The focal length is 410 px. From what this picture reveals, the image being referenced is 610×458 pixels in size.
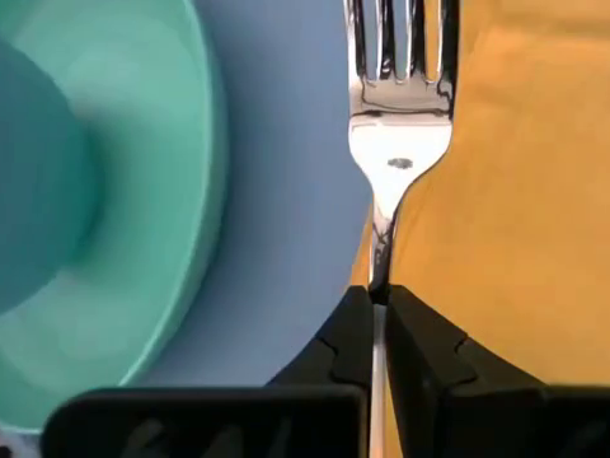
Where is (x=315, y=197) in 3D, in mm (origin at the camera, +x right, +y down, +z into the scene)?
(5, -13, 172)

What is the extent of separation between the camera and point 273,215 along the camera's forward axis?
7.14 inches

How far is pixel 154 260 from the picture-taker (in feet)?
0.689

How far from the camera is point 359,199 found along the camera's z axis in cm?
16.3

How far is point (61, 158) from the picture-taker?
7.70 inches

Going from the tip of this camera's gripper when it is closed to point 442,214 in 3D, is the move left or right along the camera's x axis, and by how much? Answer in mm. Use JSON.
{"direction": "right", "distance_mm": 32}

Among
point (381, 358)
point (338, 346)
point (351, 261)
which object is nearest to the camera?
point (338, 346)

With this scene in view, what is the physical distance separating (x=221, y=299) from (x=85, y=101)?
0.146m

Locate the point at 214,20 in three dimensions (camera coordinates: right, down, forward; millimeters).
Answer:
(-44, -102, 206)

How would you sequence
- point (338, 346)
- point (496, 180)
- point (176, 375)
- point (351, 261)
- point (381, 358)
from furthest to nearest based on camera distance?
point (176, 375)
point (351, 261)
point (496, 180)
point (381, 358)
point (338, 346)

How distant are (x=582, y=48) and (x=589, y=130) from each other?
1.12 inches

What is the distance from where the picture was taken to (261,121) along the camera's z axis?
188mm

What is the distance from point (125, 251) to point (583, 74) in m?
0.215

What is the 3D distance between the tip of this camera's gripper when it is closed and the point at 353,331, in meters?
0.034

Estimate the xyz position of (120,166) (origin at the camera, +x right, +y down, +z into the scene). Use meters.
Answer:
(-0.099, -0.034, 0.227)

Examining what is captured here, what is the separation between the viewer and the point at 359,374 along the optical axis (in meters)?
0.060

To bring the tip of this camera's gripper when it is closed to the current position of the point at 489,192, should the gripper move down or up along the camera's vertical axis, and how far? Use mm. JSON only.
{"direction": "up", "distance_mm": 31}

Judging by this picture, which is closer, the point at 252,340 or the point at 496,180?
the point at 496,180

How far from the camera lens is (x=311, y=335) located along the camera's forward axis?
0.169 m

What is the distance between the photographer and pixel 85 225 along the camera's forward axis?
8.85 inches

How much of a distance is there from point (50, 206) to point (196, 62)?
9.4 cm

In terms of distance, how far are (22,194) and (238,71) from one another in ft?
0.344

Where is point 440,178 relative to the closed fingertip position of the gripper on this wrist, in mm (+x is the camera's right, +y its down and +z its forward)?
(31, -37, 37)

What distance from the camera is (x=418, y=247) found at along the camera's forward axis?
14.8 cm

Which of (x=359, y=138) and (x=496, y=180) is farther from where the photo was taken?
(x=496, y=180)

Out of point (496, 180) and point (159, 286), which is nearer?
point (496, 180)

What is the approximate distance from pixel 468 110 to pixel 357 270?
71 mm
